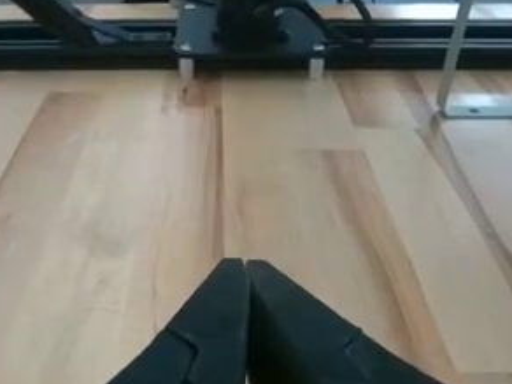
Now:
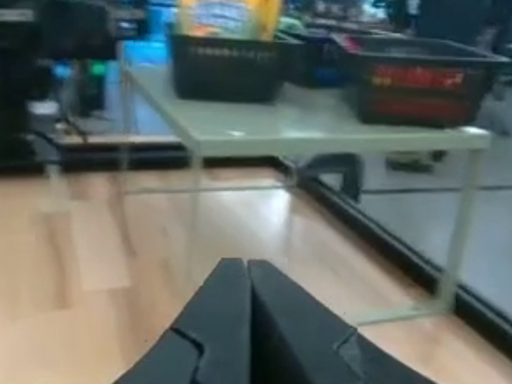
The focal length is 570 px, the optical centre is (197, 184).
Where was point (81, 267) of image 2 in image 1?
[426, 294]
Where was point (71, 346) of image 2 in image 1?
out of view
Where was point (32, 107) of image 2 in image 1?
out of view
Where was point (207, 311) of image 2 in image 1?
on the gripper
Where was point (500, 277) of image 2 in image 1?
out of view
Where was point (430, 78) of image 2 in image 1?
out of view
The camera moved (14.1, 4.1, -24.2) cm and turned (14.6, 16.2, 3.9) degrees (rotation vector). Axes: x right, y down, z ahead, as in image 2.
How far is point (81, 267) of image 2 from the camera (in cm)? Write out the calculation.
In image 1: (426, 294)
Lens distortion: small
Corrected for the turn = (426, 294) rotated by (-14.6, -16.2, -3.9) degrees = (276, 431)
Parallax in x = 276 − 81 = 195 px
Pixels from centre = 276 − 197 = 79 px
Depth = (focal length × move right − pixels from centre × move ahead) ÷ parallax = (570 × 14.1 − 79 × (-24.2)) ÷ 195 = (8037 − (-1911.8)) ÷ 195 = 9948.8 ÷ 195 = 51.0 cm
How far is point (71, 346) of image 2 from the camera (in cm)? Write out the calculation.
In image 1: out of view, so can't triangulate
Depth by eye ≈ 40.0 cm
